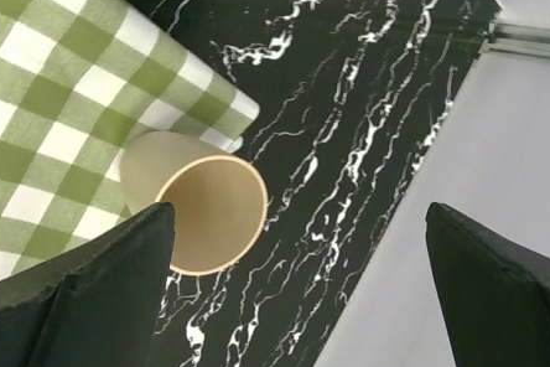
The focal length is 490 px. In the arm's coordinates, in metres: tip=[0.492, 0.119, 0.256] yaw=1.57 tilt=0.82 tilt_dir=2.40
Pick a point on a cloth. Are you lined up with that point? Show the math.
Cloth: pixel (35, 73)
Spot straight below the gripper: (99, 94)
Offset right in the image ≈ -0.038 m
Offset up in the image ≈ 0.019 m
Image right, in the arm's axes = (cos(yaw), sin(yaw)) = (cos(1.57), sin(1.57)) = (0.001, 1.000)
Image up, in the arm's axes = (-sin(yaw), cos(yaw)) = (-1.000, 0.001)
Move = offset right · image right + offset up · image up = -0.038 · (0.001, 1.000) + 0.019 · (-1.000, 0.001) = (-0.019, -0.038) m
Target = tip + move = (0.492, 0.119) + (-0.019, -0.038) = (0.473, 0.081) m
Distance to move = √((-0.019)² + (-0.038)²) = 0.042 m
Lined up (within 0.02 m)? 0.042 ≥ 0.02, so no
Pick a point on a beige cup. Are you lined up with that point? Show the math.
Beige cup: pixel (217, 192)
Spot straight below the gripper: (99, 94)
Offset right in the image ≈ 0.057 m
Offset up in the image ≈ -0.068 m
Image right, in the arm's axes = (cos(yaw), sin(yaw)) = (cos(1.57), sin(1.57)) = (0.001, 1.000)
Image up, in the arm's axes = (-sin(yaw), cos(yaw)) = (-1.000, 0.001)
Move = offset right · image right + offset up · image up = 0.057 · (0.001, 1.000) + (-0.068) · (-1.000, 0.001) = (0.068, 0.057) m
Target = tip + move = (0.492, 0.119) + (0.068, 0.057) = (0.560, 0.176) m
Distance to move = √(0.068² + 0.057²) = 0.089 m
Lined up (within 0.02 m)? 0.089 ≥ 0.02, so no
